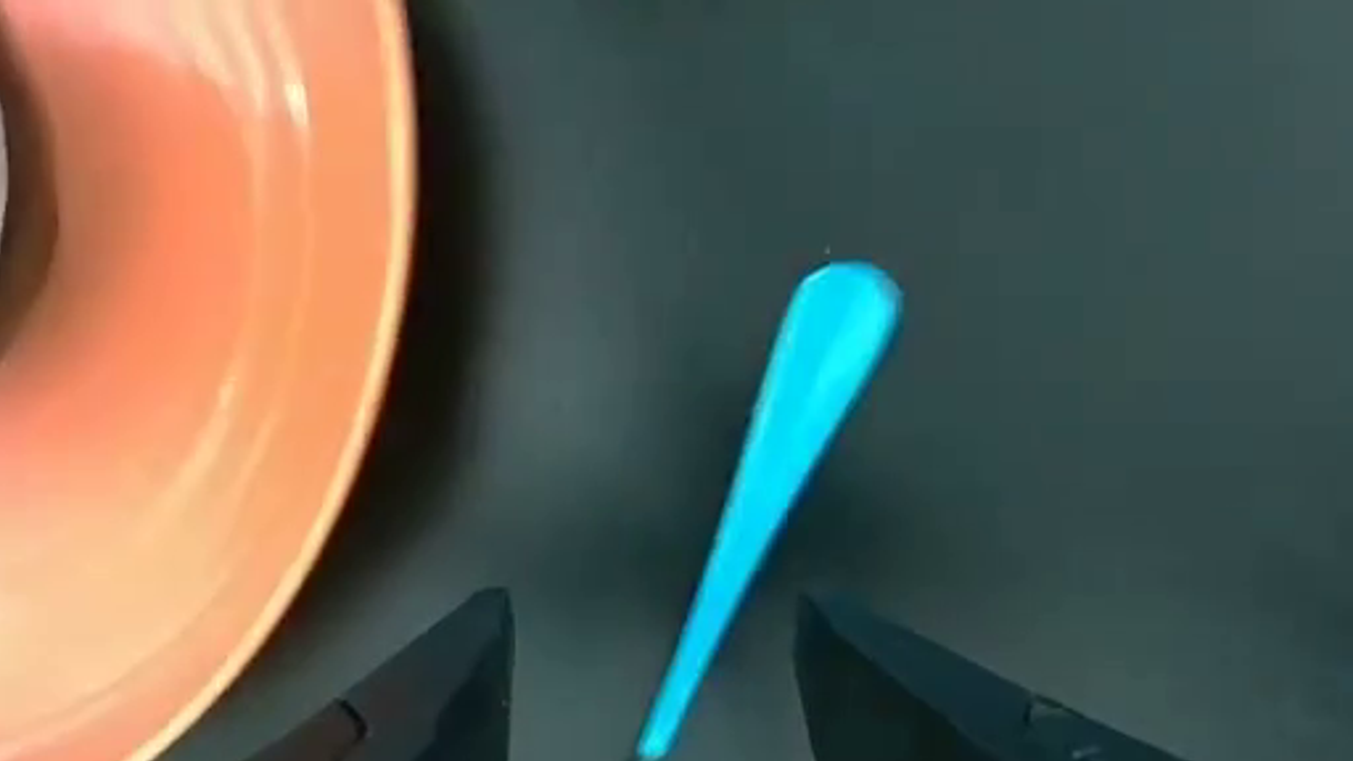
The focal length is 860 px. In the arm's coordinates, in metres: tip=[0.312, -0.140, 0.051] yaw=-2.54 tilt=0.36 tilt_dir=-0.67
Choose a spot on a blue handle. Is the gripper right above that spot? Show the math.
Blue handle: pixel (772, 476)
Spot straight below the gripper: (669, 577)
Gap right in the picture ≈ 0.020 m
Gap up in the picture ≈ 0.020 m
Picture right, in the arm's axes = (cos(yaw), sin(yaw)) = (cos(-2.54), sin(-2.54)) = (-0.824, -0.566)
Picture up, in the arm's axes = (-sin(yaw), cos(yaw)) = (0.566, -0.824)
Move = gap right · picture right + gap up · picture up = 0.020 · (-0.824, -0.566) + 0.020 · (0.566, -0.824) = (-0.005, -0.028) m
Target = tip + move = (0.312, -0.140) + (-0.005, -0.028) = (0.307, -0.168) m
Distance to move = √((-0.005)² + (-0.028)²) = 0.028 m
Lined up (within 0.02 m)? 0.028 ≥ 0.02, so no
